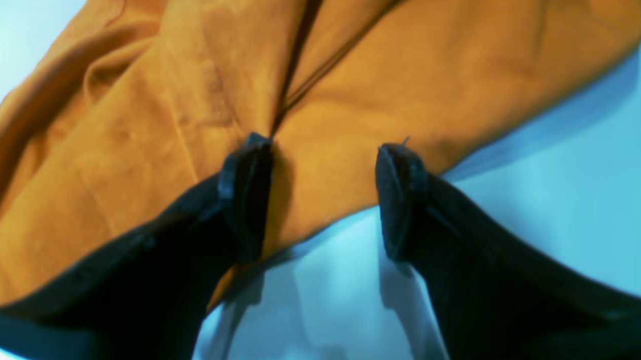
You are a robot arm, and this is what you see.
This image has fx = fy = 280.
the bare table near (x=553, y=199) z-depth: 4 inches
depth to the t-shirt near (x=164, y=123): 5 inches
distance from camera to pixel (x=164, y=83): 5 inches
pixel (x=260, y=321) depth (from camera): 4 inches
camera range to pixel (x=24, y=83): 5 inches
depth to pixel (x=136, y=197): 4 inches
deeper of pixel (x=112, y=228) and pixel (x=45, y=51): Pixel (x=45, y=51)
